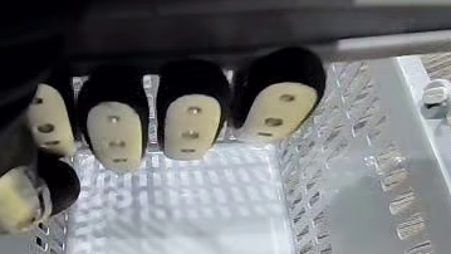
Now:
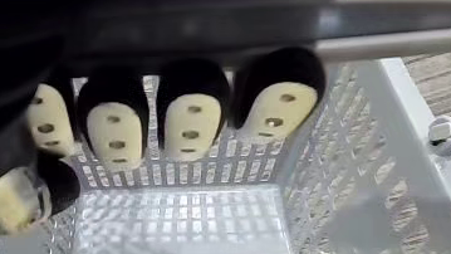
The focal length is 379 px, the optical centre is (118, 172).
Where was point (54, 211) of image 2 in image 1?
on the gripper
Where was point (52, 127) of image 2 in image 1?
on the gripper
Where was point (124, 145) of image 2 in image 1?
on the gripper
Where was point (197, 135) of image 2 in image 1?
on the gripper
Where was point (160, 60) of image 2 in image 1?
on the gripper
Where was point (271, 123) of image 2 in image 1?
on the gripper
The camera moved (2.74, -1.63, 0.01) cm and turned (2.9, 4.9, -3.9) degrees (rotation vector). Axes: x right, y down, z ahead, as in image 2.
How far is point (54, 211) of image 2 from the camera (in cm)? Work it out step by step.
Same point in image 1: it moves with the camera, so can't triangulate
Depth by eye: about 10.5 cm
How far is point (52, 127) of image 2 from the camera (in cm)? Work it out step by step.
Same point in image 1: it moves with the camera, so can't triangulate
Depth by eye: about 8.9 cm
